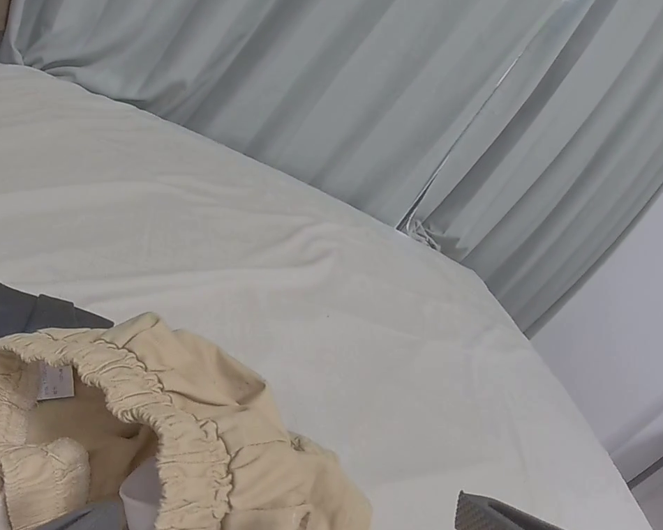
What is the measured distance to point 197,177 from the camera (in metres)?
0.703

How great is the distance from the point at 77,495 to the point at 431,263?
1294mm

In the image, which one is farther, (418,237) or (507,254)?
(507,254)

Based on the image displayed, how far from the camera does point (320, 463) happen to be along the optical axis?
9.62 inches

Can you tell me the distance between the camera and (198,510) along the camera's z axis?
9.6 centimetres

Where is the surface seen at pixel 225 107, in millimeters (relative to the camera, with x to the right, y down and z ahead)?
(-295, -466, 996)

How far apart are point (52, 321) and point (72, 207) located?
9.86 inches

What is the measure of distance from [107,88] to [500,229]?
1632 mm

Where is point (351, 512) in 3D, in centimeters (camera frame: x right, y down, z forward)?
(1.9, 18.0, 22.9)

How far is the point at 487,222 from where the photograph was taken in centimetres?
156.9

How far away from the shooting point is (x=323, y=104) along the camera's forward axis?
108.9cm

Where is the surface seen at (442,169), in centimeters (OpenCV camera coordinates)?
(41.7, -36.5, 135.7)

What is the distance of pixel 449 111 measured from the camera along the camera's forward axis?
3.967 feet

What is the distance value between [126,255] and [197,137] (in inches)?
26.75

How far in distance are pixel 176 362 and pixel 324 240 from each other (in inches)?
26.38

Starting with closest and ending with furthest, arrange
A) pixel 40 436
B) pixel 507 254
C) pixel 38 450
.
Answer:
pixel 38 450, pixel 40 436, pixel 507 254

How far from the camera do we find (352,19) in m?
0.953

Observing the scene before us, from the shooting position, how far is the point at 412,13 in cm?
97.6

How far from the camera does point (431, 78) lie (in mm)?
1121

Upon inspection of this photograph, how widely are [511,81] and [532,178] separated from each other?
17.52 inches

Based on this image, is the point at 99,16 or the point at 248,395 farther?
the point at 99,16

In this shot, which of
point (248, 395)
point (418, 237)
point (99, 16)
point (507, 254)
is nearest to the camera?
point (248, 395)

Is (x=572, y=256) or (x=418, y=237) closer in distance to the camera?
(x=418, y=237)
